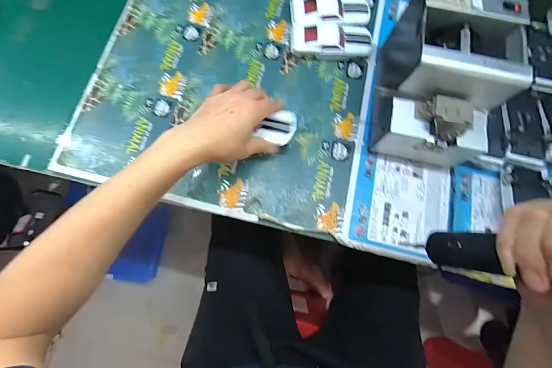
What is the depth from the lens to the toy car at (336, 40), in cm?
47.4
